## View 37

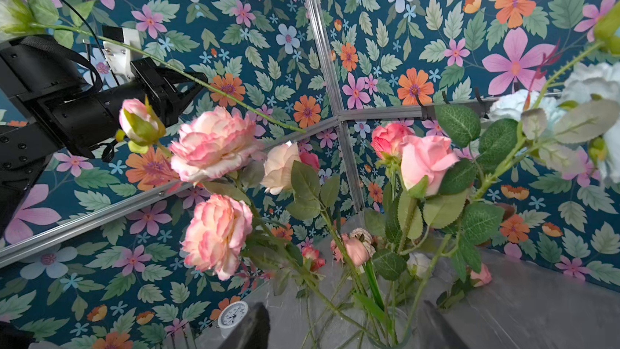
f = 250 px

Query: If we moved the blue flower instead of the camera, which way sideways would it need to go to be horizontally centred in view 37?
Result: Right.
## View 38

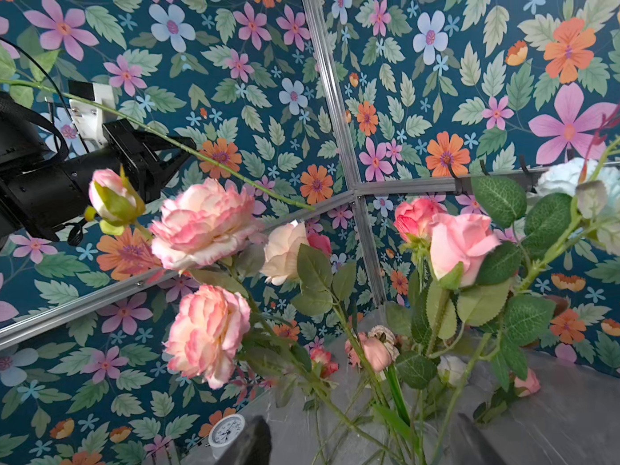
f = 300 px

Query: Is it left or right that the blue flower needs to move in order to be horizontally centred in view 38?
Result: Right.
